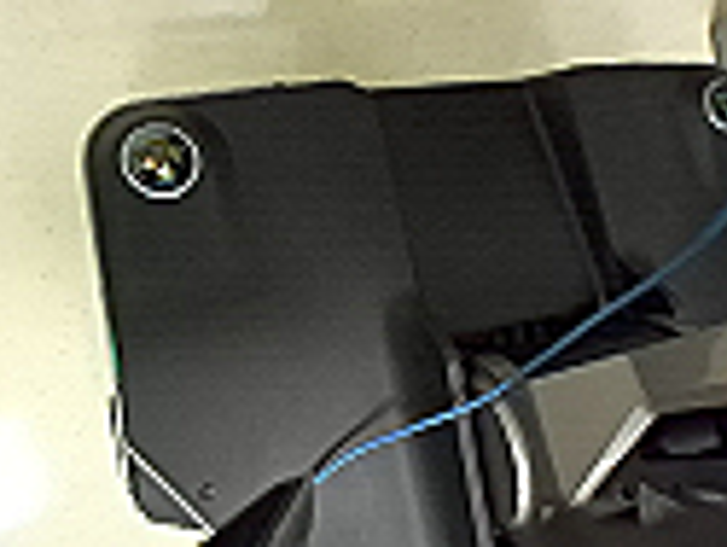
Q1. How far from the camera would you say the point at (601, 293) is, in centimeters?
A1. 47.3 centimeters, roughly.

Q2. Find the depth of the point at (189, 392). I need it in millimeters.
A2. Approximately 377 millimeters.

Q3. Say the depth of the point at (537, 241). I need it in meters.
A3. Around 0.482 meters.

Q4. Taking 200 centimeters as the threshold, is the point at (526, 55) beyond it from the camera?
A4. no

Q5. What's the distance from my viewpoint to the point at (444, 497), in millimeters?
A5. Looks like 371 millimeters.

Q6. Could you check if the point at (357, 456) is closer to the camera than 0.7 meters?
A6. yes

